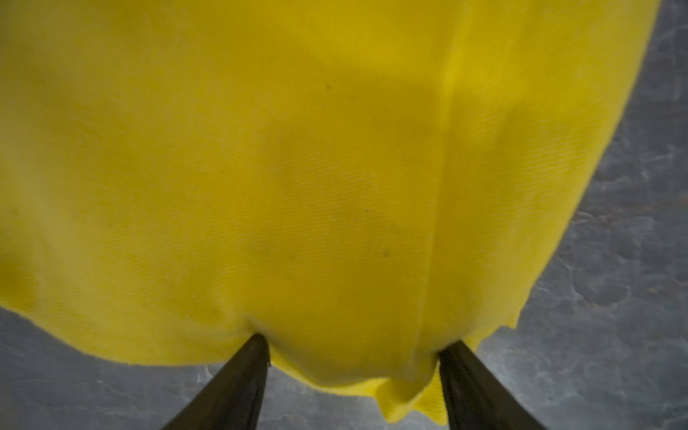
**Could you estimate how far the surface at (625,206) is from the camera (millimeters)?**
about 101 millimeters

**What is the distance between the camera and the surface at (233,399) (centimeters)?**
about 6.9 centimeters

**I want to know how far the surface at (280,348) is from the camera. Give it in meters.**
about 0.092 meters

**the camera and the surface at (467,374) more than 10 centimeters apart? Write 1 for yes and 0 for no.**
0

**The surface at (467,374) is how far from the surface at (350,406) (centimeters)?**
about 7.7 centimeters

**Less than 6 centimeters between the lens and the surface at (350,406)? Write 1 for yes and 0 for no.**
0

